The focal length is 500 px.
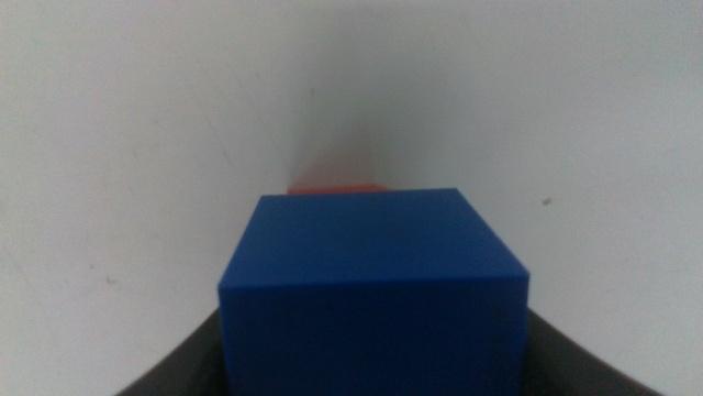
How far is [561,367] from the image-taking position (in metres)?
0.080

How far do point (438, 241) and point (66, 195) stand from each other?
0.199 meters

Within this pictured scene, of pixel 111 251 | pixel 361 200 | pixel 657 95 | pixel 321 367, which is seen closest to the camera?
pixel 321 367

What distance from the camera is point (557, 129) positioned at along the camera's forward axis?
0.908ft

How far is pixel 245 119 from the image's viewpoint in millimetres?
254

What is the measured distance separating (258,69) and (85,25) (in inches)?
3.30

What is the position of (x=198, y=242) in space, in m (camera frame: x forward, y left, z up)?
(0.256, 0.079, -0.023)

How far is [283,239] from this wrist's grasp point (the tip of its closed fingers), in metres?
0.032

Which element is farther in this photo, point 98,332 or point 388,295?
point 98,332

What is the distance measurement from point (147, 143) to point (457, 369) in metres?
0.203

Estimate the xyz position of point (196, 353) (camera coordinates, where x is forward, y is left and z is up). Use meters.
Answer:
(0.087, 0.027, -0.027)

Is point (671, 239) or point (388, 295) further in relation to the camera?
point (671, 239)

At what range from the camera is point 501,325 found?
0.323 feet

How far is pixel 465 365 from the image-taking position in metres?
0.099

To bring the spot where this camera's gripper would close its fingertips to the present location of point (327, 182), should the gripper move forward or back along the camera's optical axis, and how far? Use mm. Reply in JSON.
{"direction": "forward", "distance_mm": 144}

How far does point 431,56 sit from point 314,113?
6.9cm

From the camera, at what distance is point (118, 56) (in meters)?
0.243

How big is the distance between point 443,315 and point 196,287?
187 mm

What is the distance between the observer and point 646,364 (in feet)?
0.976

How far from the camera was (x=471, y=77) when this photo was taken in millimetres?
268

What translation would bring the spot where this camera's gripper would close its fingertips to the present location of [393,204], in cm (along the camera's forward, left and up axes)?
(10.8, -1.6, 2.8)

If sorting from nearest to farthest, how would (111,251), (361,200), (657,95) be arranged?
1. (361,200)
2. (111,251)
3. (657,95)

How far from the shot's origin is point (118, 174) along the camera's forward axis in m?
0.248

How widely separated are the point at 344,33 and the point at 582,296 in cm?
19.9

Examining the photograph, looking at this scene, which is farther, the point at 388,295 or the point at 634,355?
the point at 634,355

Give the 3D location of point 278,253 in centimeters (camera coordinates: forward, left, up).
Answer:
(11.8, 1.7, -1.3)

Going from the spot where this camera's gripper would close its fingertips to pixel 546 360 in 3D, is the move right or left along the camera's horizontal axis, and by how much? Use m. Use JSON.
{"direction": "right", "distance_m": 0.028}
